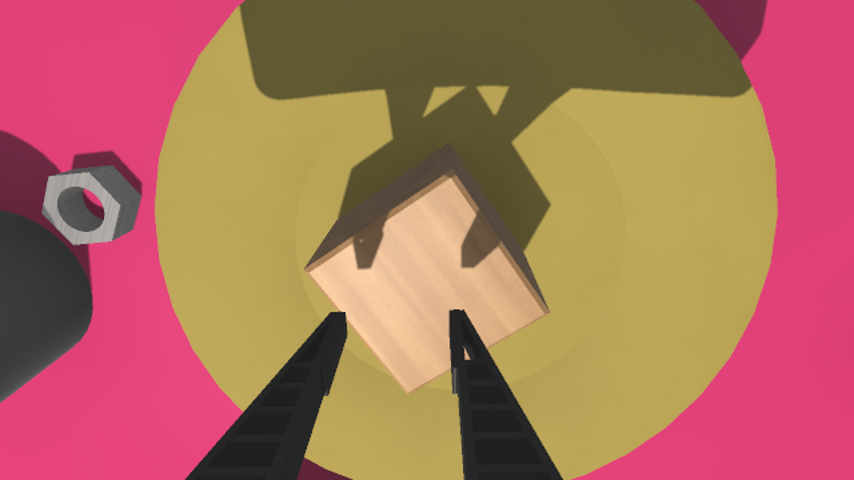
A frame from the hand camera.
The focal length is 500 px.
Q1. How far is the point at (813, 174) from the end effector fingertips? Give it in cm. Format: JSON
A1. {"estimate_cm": 16.5}

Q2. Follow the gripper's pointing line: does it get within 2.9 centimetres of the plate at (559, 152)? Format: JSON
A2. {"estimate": false}

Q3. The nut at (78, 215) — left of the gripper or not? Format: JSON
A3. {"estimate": true}

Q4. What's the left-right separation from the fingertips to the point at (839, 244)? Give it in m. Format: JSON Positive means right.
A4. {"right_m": 0.163}

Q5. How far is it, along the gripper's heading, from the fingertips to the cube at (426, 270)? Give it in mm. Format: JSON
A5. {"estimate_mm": 21}

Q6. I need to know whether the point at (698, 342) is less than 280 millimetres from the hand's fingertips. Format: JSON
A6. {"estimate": true}

